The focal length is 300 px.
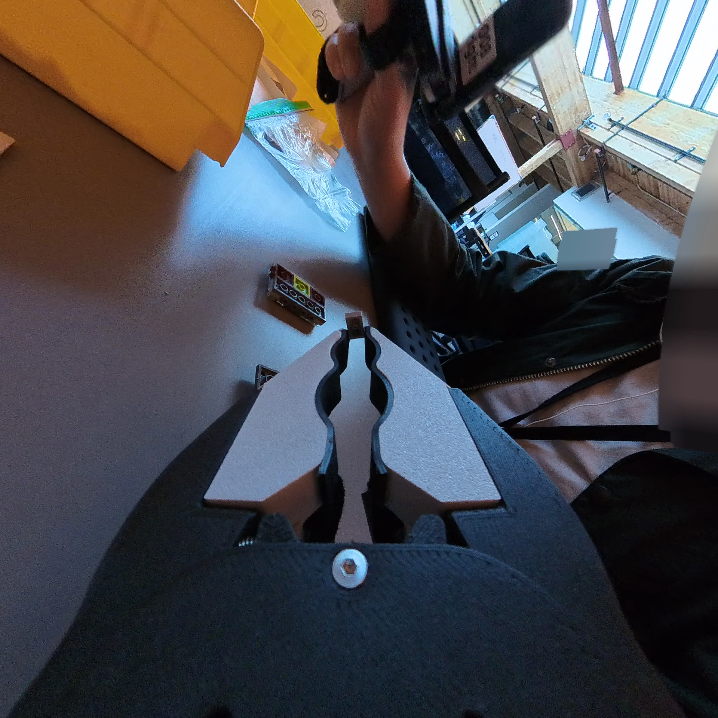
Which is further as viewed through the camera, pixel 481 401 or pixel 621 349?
pixel 481 401

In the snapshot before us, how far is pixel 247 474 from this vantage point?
7.0 cm

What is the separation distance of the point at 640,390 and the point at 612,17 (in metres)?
7.630

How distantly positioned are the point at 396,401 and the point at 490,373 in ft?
1.228

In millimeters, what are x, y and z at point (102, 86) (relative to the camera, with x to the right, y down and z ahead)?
(-142, -151, 167)

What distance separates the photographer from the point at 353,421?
0.220 m

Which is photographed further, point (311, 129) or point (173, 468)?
point (311, 129)

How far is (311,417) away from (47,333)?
10.9 centimetres

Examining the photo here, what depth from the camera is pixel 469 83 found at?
0.857 feet

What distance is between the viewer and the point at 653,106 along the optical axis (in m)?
4.530

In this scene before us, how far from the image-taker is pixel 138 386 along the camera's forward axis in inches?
4.95

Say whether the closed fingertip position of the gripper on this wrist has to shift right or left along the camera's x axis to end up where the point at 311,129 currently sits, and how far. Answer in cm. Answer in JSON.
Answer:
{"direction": "left", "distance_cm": 6.9}

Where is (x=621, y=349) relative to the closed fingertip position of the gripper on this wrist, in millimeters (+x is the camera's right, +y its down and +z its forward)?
(285, 4, 173)

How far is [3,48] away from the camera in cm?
15.1

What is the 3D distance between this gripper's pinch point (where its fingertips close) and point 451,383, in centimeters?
34.4

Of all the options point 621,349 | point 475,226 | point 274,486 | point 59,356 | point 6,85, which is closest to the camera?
point 274,486

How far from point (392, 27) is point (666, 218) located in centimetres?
667.9

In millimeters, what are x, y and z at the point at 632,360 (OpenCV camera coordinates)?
(293, 1, 322)

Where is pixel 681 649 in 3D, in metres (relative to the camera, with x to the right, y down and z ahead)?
(0.232, 0.209, 0.217)

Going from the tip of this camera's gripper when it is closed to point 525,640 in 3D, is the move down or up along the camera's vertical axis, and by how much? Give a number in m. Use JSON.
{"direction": "down", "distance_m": 0.054}

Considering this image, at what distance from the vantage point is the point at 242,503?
64 mm

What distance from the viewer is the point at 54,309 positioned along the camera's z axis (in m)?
0.117

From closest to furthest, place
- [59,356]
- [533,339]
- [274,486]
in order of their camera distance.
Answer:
[274,486] → [59,356] → [533,339]

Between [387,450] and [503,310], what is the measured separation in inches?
16.09

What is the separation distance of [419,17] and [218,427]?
0.275 metres

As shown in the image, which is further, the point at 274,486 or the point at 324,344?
the point at 324,344

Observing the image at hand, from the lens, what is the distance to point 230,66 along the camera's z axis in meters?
0.164
